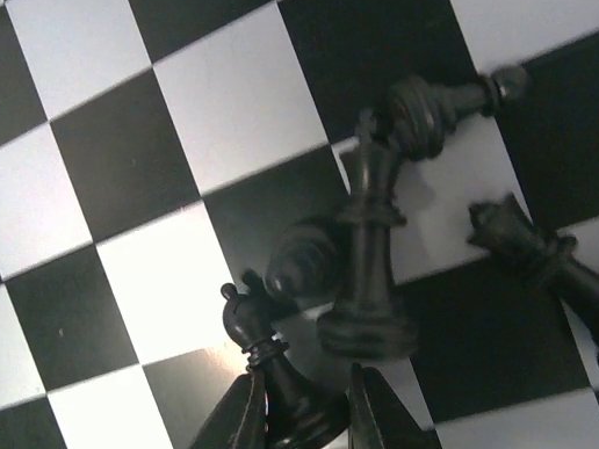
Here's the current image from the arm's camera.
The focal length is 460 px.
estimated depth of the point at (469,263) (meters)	0.091
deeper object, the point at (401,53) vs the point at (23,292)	point at (23,292)
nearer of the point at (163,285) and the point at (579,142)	point at (579,142)
